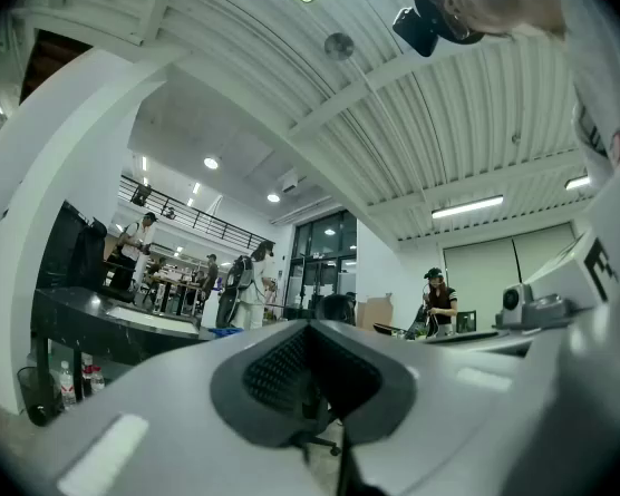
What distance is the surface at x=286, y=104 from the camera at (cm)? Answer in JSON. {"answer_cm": 133.2}
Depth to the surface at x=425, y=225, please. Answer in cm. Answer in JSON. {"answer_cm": 314.5}
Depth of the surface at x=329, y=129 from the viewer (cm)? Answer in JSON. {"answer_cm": 157.0}
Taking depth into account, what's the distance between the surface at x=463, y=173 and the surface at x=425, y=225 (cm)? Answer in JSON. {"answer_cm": 158.2}
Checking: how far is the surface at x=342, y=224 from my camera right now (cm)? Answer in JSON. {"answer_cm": 609.5}
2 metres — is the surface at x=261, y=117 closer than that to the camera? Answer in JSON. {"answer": true}
